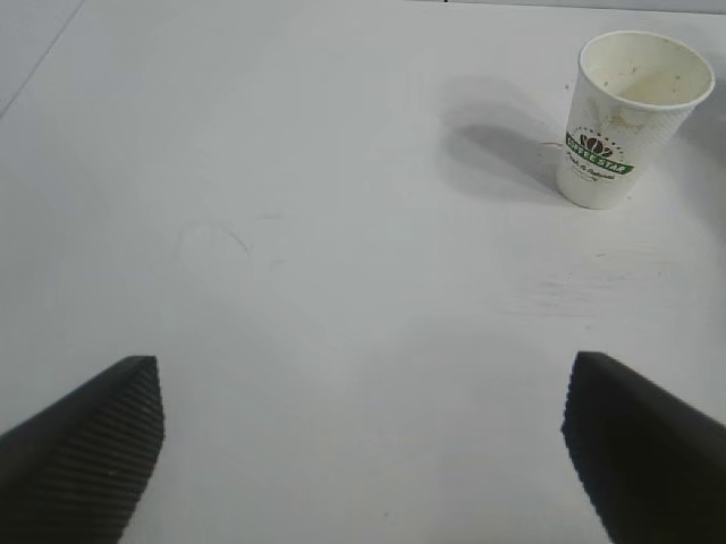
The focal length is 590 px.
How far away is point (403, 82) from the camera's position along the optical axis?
0.577 metres

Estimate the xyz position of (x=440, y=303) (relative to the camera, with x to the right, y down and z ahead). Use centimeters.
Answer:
(5.2, 3.4, 42.8)

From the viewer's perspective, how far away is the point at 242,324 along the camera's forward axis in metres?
0.416

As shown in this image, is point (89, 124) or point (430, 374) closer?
point (430, 374)

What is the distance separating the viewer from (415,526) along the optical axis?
337mm

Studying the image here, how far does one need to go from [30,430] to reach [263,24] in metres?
0.612

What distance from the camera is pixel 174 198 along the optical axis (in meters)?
0.485

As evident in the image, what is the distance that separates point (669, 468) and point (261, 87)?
542 mm

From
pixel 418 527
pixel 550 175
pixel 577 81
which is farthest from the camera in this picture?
pixel 550 175

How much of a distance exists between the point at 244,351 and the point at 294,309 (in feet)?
0.151

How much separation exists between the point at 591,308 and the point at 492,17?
370 millimetres

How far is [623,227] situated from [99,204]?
424mm

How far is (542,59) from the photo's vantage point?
600mm

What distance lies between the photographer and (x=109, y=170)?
50.2 centimetres

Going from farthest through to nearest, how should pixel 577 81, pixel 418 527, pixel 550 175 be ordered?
pixel 550 175, pixel 577 81, pixel 418 527

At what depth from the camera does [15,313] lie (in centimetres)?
42.0

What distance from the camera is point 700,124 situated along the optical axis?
54.4cm

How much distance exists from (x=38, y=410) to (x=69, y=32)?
424mm

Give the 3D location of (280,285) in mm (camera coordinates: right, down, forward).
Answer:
(-66, 21, 436)

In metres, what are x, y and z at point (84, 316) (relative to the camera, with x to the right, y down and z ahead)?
(-0.203, 0.043, 0.418)

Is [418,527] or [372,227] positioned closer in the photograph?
[418,527]

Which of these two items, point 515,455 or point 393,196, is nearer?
point 515,455

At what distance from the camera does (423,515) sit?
1.120 feet
